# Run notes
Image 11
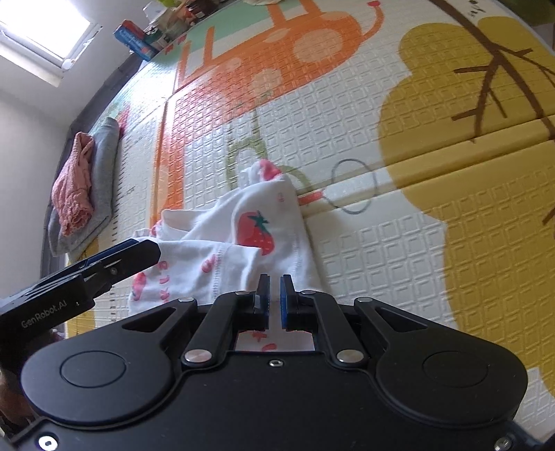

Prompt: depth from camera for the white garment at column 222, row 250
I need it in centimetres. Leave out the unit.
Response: 21.3

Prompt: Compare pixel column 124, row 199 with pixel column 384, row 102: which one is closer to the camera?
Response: pixel column 384, row 102

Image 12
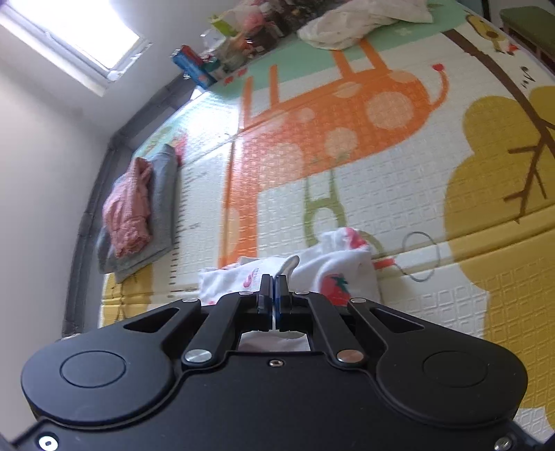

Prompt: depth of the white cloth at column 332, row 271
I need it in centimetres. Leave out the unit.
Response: 24.5

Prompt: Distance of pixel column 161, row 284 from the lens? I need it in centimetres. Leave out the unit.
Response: 43.1

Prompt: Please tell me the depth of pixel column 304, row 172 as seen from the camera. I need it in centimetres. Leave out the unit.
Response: 35.3

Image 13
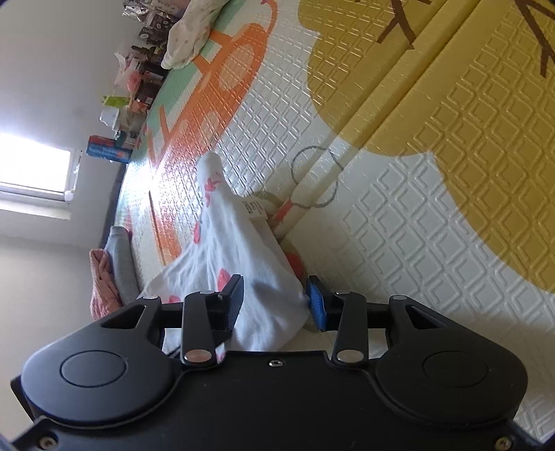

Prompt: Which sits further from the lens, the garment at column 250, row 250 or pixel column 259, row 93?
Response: pixel column 259, row 93

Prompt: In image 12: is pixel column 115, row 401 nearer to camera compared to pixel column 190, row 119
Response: yes

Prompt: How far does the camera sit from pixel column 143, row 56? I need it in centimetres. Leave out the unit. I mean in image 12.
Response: 121.4

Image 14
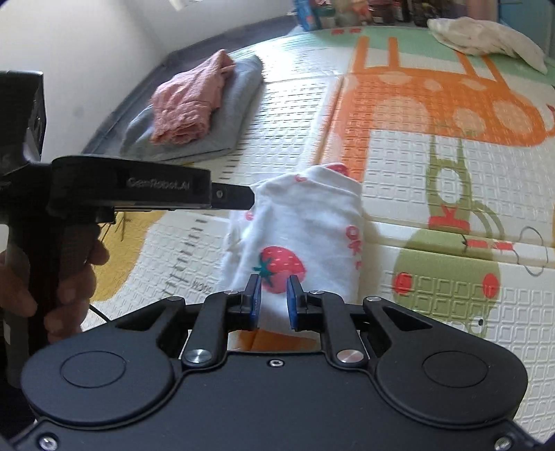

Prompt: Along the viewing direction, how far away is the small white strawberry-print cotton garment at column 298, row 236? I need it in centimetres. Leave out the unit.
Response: 18.7

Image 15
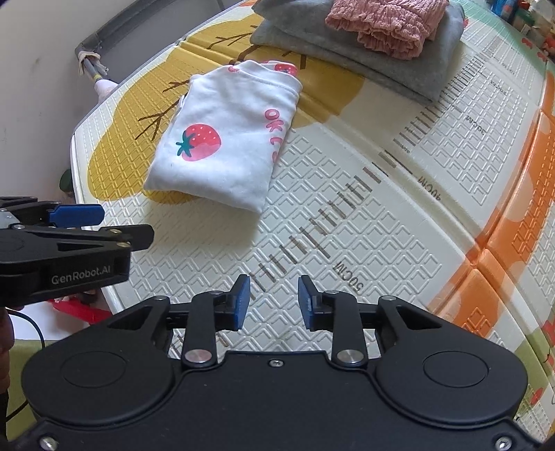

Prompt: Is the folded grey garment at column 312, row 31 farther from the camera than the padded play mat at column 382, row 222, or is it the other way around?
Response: folded grey garment

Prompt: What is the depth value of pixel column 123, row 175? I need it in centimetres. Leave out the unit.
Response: 27.6

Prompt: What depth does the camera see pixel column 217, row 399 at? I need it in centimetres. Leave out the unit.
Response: 4.1

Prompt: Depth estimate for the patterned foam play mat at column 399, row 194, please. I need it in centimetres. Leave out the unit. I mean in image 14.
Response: 24.2

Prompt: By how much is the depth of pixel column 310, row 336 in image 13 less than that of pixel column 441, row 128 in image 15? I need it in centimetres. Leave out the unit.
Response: 5.2

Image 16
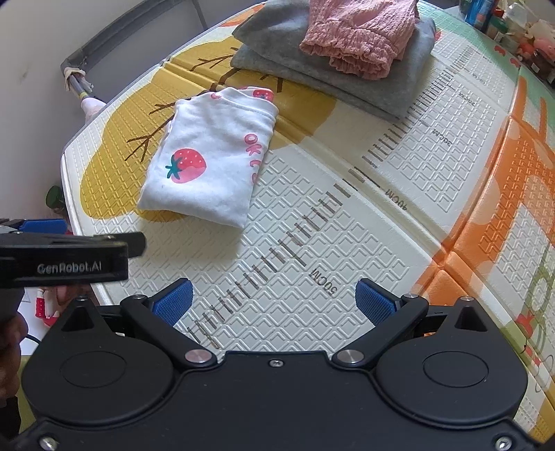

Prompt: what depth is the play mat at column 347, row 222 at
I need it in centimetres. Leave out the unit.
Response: 23.5

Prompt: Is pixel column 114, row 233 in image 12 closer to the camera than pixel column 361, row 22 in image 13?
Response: no

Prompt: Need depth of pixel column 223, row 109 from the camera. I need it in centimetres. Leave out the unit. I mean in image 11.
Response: 32.6

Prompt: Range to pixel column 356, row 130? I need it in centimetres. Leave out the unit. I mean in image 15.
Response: 23.1

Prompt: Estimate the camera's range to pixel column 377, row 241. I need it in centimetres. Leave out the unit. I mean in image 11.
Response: 19.1

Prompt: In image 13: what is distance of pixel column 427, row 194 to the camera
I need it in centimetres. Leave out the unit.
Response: 12.3

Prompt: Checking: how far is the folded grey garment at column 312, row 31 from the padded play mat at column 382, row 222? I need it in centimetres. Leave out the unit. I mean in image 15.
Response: 23.5

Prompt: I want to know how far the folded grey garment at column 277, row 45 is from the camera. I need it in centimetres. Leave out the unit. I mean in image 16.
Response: 28.6

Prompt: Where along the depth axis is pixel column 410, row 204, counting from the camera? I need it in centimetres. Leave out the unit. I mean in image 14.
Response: 23.2

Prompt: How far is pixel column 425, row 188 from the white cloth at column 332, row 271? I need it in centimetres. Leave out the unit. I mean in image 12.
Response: 13.9

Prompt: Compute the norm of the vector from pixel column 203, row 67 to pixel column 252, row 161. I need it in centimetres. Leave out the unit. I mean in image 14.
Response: 26.3

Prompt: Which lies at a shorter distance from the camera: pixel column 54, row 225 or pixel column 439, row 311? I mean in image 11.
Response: pixel column 439, row 311

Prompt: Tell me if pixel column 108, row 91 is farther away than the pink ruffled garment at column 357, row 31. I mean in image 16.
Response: yes

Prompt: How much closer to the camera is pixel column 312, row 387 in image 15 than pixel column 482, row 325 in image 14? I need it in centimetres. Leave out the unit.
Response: 10.1

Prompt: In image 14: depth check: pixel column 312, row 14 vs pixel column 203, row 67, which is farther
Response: pixel column 312, row 14

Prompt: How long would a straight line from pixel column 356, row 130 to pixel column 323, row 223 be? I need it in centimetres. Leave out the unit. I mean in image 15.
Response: 9.9

